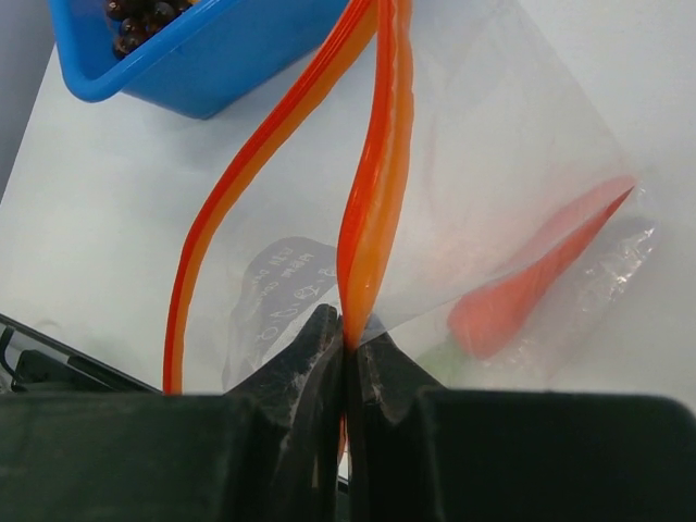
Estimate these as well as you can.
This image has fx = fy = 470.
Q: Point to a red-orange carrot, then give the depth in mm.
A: (533,272), 338 millimetres
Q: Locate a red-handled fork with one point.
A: I'd need a view that shows the red-handled fork, and this one doesn't.
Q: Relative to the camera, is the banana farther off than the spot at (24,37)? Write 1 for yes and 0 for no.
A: I don't see any banana in this image.
